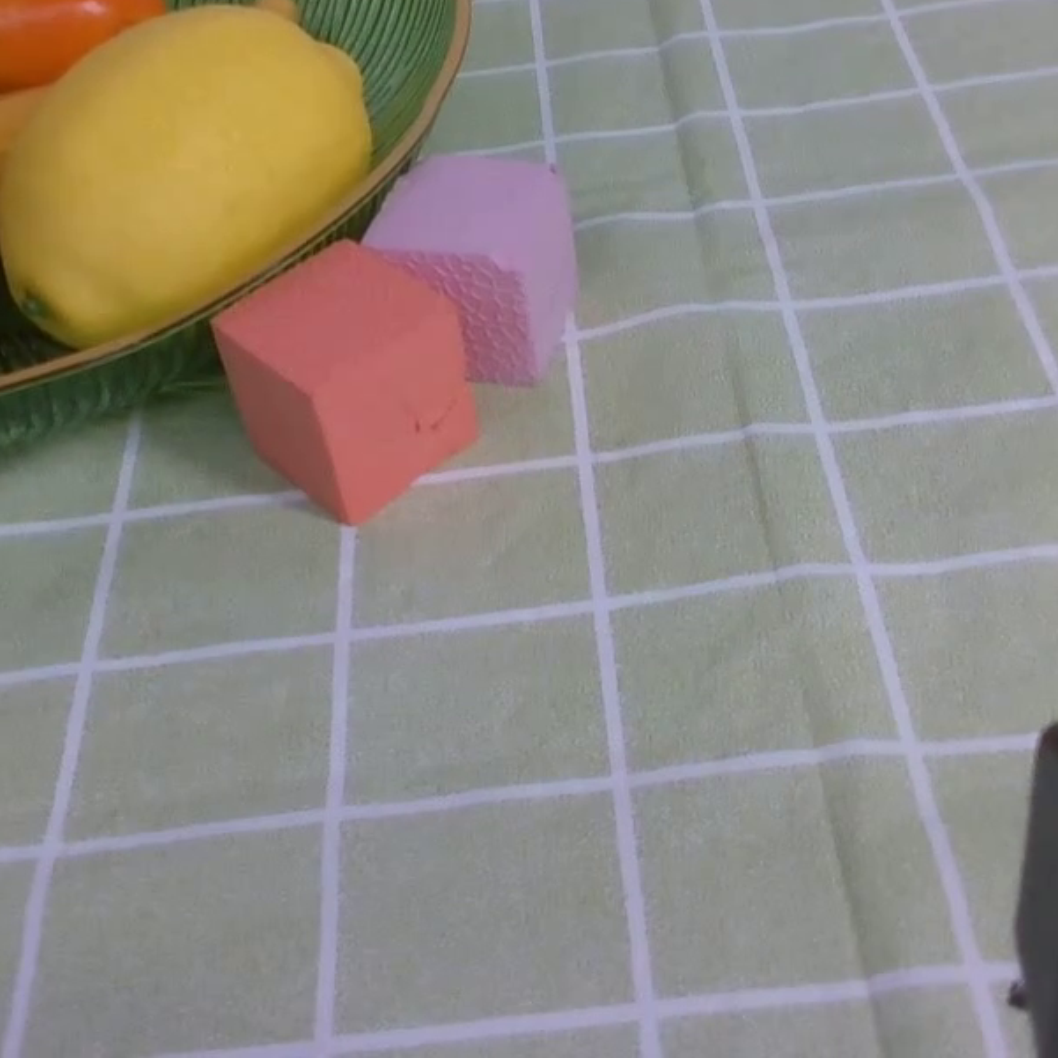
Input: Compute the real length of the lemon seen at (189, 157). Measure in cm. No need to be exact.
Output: 9 cm
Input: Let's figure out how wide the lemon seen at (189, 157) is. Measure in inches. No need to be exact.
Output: 2 in
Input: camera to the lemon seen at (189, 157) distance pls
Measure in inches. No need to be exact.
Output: 12 in
